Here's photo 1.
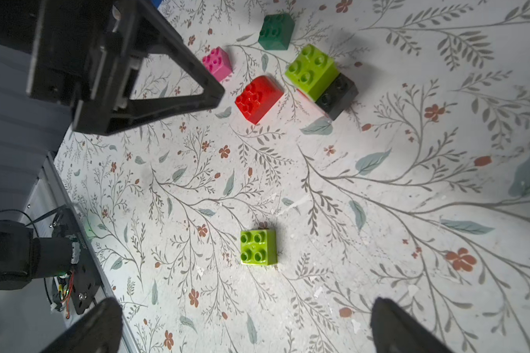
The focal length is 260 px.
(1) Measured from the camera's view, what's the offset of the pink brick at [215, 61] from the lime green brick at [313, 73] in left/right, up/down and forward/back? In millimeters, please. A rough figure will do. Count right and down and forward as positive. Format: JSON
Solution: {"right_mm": -97, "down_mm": -58, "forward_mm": 132}
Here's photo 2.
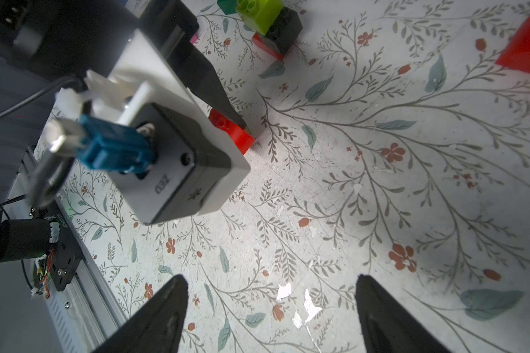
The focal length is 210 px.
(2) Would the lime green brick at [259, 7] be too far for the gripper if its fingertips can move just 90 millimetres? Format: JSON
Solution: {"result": true}
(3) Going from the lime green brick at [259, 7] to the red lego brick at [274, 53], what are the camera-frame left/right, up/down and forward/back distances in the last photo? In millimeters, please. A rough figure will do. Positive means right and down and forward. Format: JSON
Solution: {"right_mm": 13, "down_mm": 18, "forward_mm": 40}
